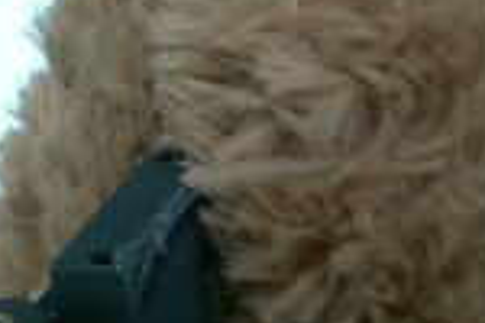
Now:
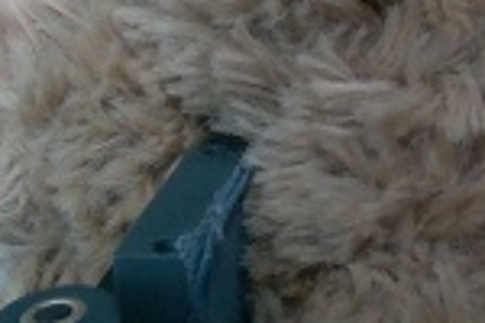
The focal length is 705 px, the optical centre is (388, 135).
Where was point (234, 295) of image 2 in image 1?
on the gripper
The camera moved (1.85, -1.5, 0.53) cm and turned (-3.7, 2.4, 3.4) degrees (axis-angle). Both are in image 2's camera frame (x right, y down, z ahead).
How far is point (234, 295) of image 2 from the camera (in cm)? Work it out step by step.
In image 1: it moves with the camera, so can't triangulate
Depth by eye ≈ 8.6 cm
